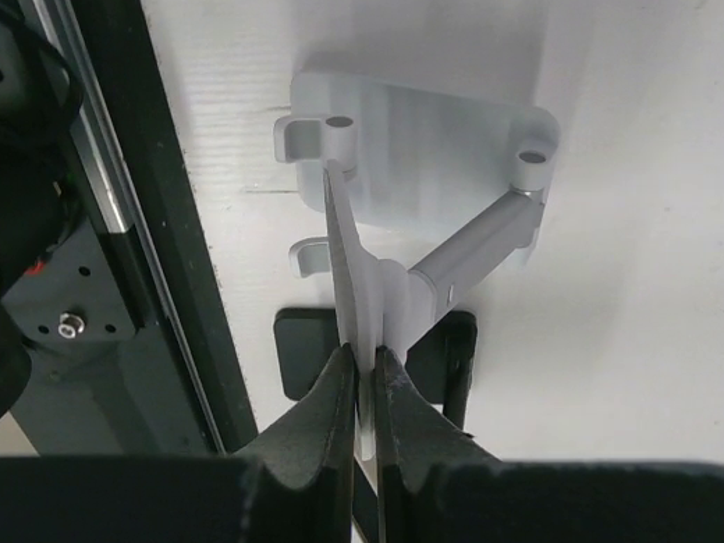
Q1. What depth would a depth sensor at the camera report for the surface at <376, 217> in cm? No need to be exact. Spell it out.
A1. twenty-six centimetres

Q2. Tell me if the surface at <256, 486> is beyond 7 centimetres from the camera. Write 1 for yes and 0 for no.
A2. 0

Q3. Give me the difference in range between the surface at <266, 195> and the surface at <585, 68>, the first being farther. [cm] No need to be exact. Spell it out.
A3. four centimetres

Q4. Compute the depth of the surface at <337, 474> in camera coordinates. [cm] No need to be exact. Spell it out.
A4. seven centimetres

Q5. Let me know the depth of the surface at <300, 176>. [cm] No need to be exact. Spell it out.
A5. twenty-five centimetres

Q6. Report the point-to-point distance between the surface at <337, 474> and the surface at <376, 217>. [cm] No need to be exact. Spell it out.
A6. nineteen centimetres

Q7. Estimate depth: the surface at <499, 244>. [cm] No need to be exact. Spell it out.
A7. twenty centimetres

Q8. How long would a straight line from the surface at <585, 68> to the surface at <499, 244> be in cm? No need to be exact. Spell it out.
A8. nine centimetres

